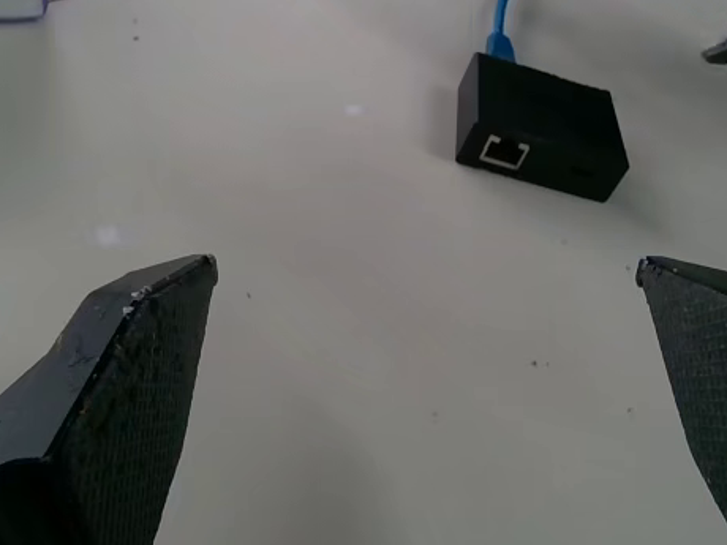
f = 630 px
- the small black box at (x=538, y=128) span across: 5.7 cm.
